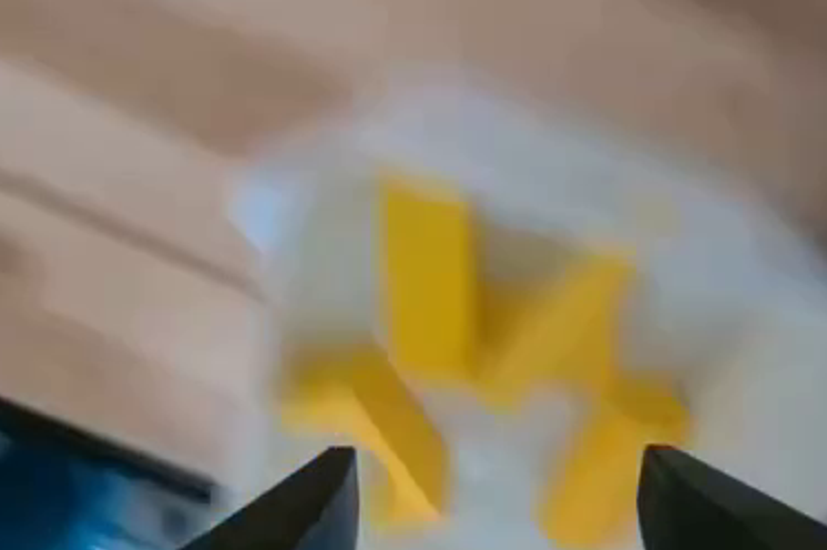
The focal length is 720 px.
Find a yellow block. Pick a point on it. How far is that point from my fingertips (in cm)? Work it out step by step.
Where the fingertips would meet: pixel (499, 481), depth ≈ 10.9 cm
Yellow block: pixel (426, 229), depth ≈ 20.9 cm
Ahead = object depth − fingertip depth = 20.9 − 10.9 = 10.0 cm
Right of the fingertips ≈ -1.1 cm
Down from the fingertips ≈ -5.6 cm
Total distance = √(ahead² + right² + down²) = √(10.0² + (-1.1)² + (-5.6)²) = 11.5 cm
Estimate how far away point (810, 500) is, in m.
0.157
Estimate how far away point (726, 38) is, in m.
0.176
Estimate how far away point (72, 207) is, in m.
0.227
